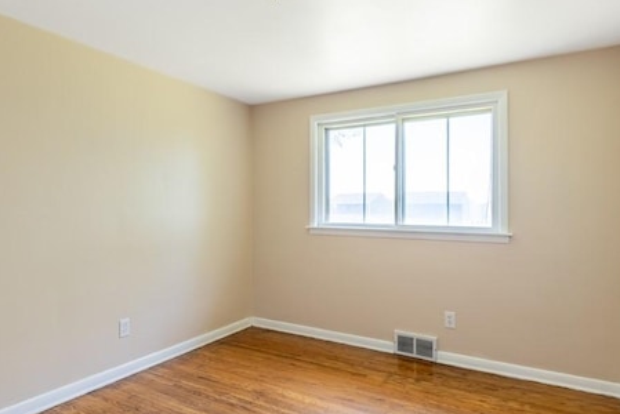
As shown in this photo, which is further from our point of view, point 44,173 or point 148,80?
point 148,80

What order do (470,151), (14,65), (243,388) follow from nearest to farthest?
(14,65) < (243,388) < (470,151)

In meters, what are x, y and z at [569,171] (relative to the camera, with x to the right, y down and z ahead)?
(1.73, -0.23, 2.98)

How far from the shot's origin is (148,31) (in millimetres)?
2485

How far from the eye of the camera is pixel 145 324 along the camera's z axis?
3101mm

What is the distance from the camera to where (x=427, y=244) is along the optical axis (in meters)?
3.44

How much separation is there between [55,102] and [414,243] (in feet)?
9.05

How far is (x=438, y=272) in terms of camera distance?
3.39 meters

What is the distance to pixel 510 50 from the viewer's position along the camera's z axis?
2.92 metres

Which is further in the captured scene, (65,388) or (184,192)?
(184,192)

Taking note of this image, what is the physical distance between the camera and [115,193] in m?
2.89

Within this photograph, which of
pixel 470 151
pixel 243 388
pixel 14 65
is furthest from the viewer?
pixel 470 151

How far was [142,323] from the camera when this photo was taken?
3.08 m

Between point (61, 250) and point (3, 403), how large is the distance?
2.95 ft

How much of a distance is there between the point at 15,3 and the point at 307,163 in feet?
8.17

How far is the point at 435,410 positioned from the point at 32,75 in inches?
122

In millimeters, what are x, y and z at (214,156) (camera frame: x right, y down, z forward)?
(-880, -456, 3838)

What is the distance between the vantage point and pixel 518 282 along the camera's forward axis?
311 centimetres

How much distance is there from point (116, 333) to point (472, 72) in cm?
323

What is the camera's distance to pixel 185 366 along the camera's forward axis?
3.14 metres

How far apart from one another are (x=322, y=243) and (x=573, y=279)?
193 centimetres

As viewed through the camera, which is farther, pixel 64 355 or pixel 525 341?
pixel 525 341

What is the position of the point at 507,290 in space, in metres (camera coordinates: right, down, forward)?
(1.42, 0.61, 3.15)
